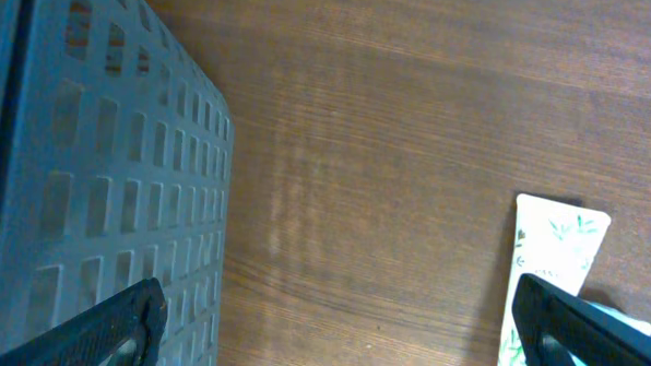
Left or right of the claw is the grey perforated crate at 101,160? left
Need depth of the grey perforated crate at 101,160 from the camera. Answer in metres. 0.156 meters
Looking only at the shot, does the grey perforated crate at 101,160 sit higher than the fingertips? yes
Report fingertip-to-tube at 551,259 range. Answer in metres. 0.308 meters
